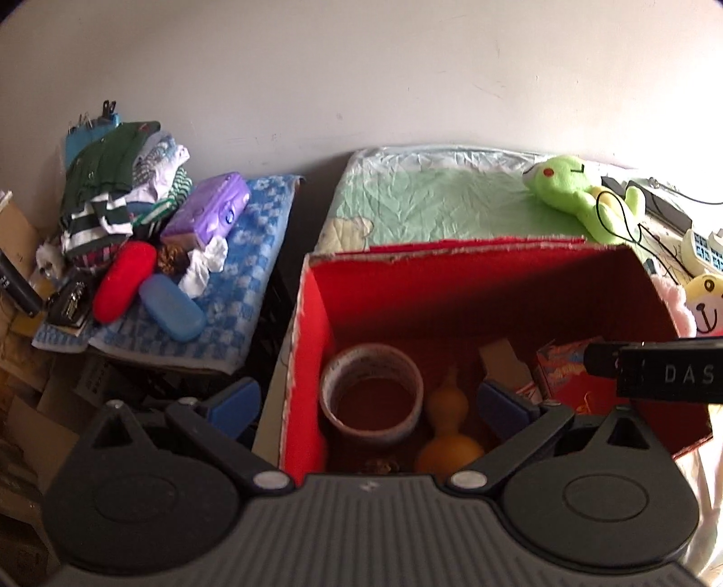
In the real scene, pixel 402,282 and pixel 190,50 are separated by 66.2 cm, point to point.
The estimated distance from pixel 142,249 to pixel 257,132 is 35.5 cm.
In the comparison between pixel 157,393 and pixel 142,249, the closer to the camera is pixel 142,249.
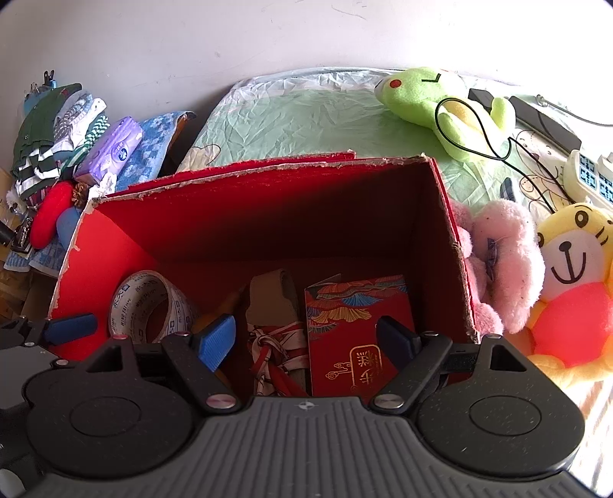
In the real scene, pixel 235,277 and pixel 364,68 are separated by 46.3 cm, point to point.
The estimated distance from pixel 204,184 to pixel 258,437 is 18.8 cm.
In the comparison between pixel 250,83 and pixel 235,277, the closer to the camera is pixel 235,277.
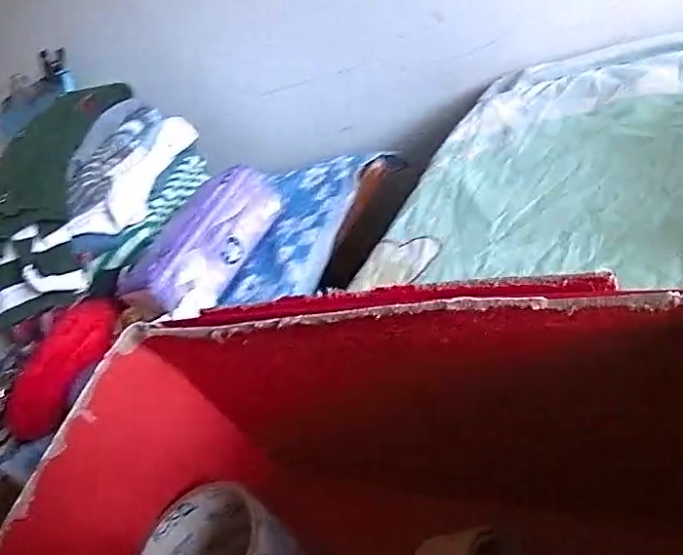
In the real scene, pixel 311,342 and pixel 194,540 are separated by 13.9 cm, point to point.
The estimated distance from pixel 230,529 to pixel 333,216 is 36.9 cm.
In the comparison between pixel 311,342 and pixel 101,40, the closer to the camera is pixel 311,342.
